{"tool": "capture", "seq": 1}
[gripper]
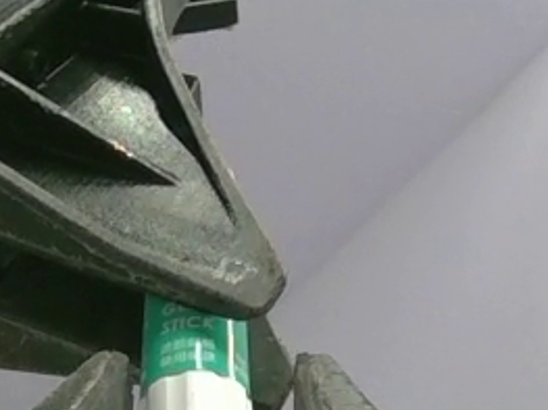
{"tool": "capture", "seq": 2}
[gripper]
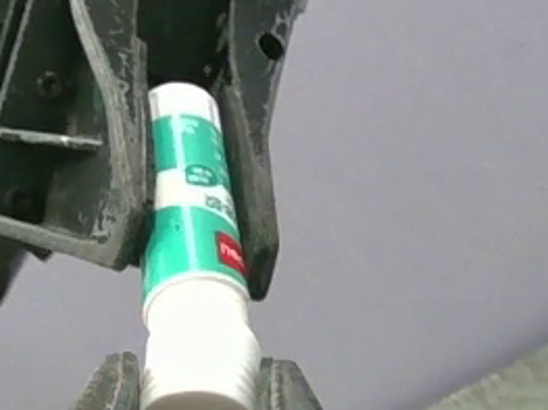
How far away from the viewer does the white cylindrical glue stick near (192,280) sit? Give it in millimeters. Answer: 154 millimetres
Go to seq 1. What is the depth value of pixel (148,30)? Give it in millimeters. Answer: 205 millimetres
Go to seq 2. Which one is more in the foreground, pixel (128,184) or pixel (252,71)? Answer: pixel (128,184)
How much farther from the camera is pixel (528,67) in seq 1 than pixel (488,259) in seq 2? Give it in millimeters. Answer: 141 millimetres
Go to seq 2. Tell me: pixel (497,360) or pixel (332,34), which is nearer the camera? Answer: pixel (332,34)
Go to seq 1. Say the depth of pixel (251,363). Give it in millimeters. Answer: 172 millimetres
